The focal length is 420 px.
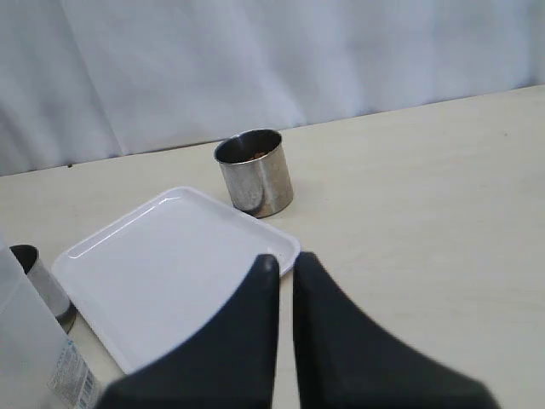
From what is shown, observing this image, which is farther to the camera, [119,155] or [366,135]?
[119,155]

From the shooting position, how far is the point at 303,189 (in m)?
0.531

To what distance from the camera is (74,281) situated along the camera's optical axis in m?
0.468

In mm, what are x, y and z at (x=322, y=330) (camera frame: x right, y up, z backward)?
(9, -26, -76)

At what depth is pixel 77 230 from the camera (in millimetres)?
575

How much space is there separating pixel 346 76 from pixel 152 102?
321 mm

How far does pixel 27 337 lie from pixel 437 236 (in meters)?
0.342

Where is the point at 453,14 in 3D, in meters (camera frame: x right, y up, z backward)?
(0.251, 0.241, -0.587)

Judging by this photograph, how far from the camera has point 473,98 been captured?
640 millimetres

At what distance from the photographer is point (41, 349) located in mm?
277

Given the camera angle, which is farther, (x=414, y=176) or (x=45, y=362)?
(x=414, y=176)

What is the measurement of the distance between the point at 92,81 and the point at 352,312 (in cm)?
71.3

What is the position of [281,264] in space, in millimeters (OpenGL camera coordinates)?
(9, -75, -413)

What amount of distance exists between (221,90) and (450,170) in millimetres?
373

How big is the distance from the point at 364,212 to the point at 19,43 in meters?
0.597

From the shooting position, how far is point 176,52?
652 mm

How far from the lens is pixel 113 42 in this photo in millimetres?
652

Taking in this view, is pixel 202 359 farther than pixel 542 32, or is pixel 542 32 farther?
pixel 542 32

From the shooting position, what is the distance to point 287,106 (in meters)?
0.690

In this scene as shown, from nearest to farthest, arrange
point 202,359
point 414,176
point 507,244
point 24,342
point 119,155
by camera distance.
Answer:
point 202,359 → point 24,342 → point 507,244 → point 414,176 → point 119,155

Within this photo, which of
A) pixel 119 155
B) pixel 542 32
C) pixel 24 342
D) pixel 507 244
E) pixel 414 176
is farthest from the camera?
pixel 119 155

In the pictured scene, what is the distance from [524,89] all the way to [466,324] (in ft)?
1.509

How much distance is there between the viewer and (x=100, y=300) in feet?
1.430
